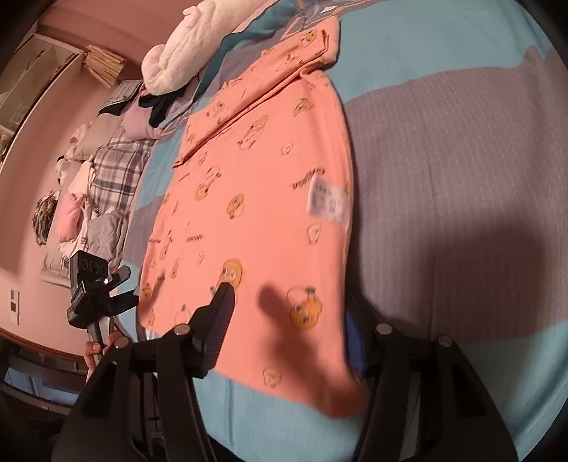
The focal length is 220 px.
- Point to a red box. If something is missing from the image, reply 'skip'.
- skip
